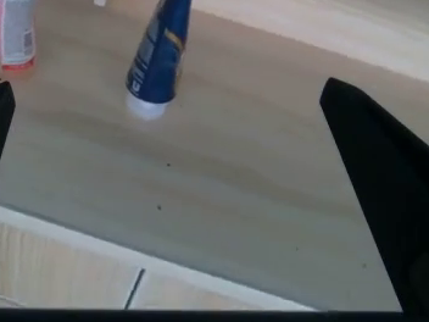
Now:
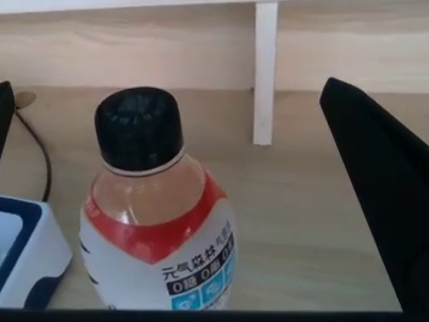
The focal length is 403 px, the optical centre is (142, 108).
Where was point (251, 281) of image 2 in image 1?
[60, 51]
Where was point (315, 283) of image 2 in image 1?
[94, 59]
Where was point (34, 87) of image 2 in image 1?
out of view
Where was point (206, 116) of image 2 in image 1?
out of view
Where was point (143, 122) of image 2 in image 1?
out of view
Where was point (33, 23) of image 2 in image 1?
out of view
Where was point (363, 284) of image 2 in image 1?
[119, 65]
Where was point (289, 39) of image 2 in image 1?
out of view
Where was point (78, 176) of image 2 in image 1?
out of view
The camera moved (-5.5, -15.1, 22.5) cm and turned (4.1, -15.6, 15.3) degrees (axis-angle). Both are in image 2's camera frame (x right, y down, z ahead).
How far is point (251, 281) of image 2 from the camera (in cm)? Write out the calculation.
In image 1: (60, 51)
Lens distortion: small
Without the rotation = (60, 51) rotated by (-4.1, 15.6, -15.3) degrees = (162, 89)
Parallax in y = 89 - 281 = -192 px
Pixels from centre = 89 - 108 = -19 px
Depth = (focal length × move down - pixels from centre × move ahead) / parallax = (403 × (-15.1) - (-19) × 22.5) / (-192) = (-6085.3 - (-427.5)) / (-192) = -5657.8 / (-192) = 29.5 cm
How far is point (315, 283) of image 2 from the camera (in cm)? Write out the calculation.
In image 1: (94, 59)
Lens distortion: small
Without the rotation = (94, 59) rotated by (-4.1, 15.6, -15.3) degrees = (196, 88)
Parallax in y = 88 - 283 = -195 px
Pixels from centre = 88 - 108 = -20 px
Depth = (focal length × move down - pixels from centre × move ahead) / parallax = (403 × (-15.1) - (-20) × 22.5) / (-195) = (-6085.3 - (-450)) / (-195) = -5635.3 / (-195) = 28.9 cm
